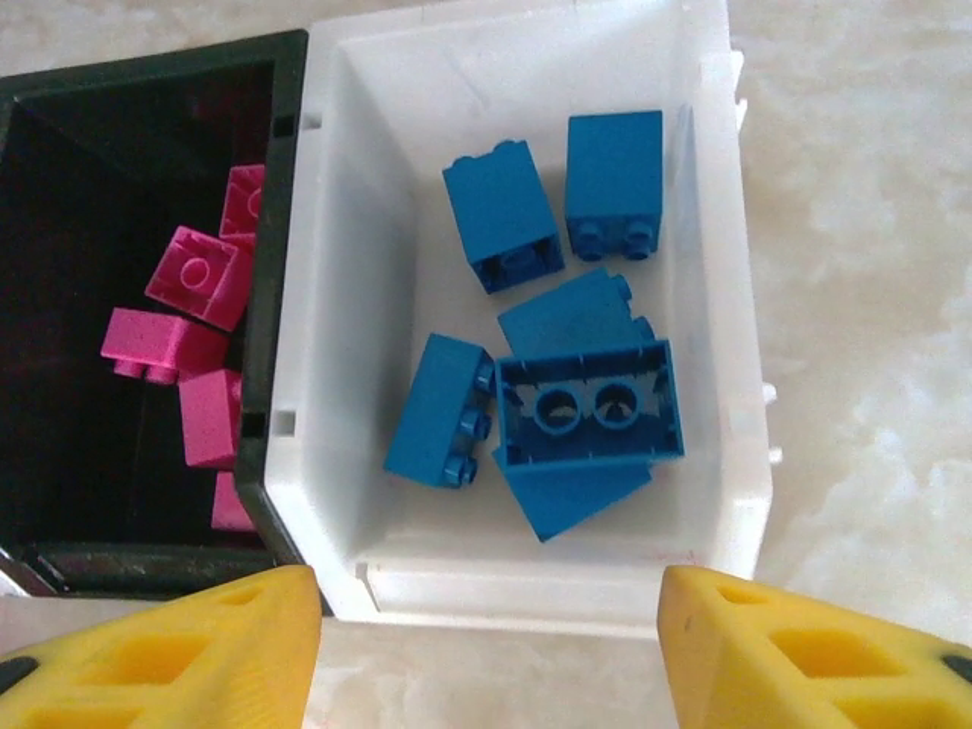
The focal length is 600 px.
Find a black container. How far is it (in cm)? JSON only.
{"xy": [91, 183], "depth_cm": 23.2}
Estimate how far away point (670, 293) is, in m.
0.213
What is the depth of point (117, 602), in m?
0.242
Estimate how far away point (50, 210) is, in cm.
21.5
